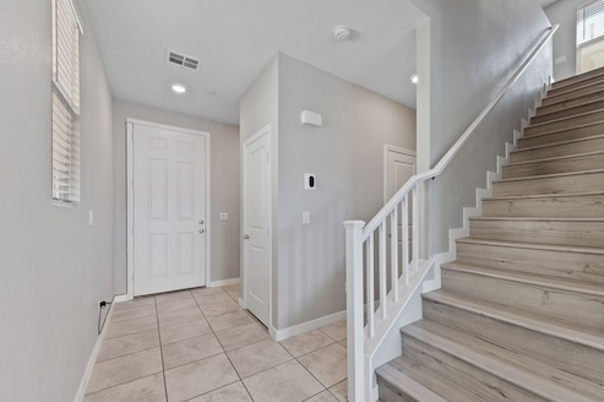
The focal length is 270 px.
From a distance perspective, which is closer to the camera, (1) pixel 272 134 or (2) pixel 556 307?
(2) pixel 556 307

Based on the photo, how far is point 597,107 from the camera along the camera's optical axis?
107 inches

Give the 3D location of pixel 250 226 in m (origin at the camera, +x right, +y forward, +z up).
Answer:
(-0.56, 3.16, -0.30)

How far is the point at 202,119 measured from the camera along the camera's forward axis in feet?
13.8

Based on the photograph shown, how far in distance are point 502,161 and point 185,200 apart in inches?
158

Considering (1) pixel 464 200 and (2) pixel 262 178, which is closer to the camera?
(1) pixel 464 200

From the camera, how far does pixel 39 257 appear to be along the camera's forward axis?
120cm

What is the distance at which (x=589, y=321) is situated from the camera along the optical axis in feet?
4.05

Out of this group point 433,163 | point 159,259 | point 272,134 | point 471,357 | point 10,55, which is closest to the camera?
point 10,55

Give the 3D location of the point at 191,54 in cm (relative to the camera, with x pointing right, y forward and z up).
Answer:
(-98, 267, 133)

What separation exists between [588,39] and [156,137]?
7.09 metres

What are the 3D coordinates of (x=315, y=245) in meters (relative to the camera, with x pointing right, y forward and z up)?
(0.16, 2.74, -0.47)

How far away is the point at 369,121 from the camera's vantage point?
3200 mm

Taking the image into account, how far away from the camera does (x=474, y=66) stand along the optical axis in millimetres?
2435

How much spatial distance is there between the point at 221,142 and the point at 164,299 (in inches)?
92.4

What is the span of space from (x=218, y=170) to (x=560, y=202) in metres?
4.05

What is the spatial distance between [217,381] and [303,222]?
56.7 inches

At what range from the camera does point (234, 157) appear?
4461 mm

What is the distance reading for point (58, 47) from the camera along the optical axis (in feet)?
5.16

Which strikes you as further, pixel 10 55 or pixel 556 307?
pixel 556 307

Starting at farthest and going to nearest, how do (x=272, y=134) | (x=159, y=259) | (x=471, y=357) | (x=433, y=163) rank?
1. (x=159, y=259)
2. (x=272, y=134)
3. (x=433, y=163)
4. (x=471, y=357)

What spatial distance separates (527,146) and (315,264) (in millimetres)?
2694

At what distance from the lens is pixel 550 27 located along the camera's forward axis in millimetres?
3950
